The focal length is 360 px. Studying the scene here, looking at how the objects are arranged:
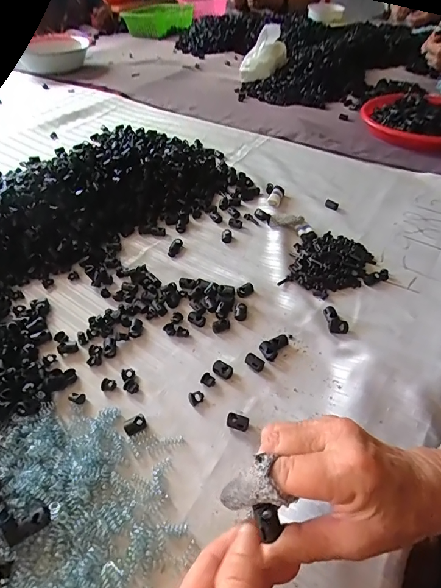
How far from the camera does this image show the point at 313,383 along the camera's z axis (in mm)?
355

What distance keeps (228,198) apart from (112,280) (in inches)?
9.12

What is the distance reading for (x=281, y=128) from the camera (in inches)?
27.34

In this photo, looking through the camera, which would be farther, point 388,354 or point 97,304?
point 97,304

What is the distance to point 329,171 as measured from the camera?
587 mm

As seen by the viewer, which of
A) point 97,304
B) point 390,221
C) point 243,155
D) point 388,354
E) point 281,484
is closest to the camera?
point 281,484

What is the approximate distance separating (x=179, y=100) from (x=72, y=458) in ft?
2.702

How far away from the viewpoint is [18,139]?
2.447ft

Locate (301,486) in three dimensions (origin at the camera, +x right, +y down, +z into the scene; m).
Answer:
(0.044, 0.106, 0.197)

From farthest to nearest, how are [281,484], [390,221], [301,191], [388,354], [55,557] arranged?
[301,191]
[390,221]
[388,354]
[55,557]
[281,484]

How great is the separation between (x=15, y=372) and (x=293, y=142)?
586 millimetres

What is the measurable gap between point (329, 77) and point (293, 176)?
310 millimetres

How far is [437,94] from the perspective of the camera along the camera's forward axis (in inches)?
22.92

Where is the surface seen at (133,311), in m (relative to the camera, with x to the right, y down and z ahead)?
(-0.103, 0.021, 0.421)

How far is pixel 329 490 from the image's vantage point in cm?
19.3

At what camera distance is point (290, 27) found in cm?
102.1

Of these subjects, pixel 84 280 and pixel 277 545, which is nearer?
pixel 277 545

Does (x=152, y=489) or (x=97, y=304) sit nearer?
(x=152, y=489)

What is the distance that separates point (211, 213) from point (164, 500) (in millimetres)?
387

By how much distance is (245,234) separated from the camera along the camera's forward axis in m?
0.513

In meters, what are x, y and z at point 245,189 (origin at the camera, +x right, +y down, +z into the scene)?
(0.040, -0.169, 0.576)

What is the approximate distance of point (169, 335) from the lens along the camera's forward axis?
398 millimetres

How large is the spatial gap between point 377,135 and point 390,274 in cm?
30.4
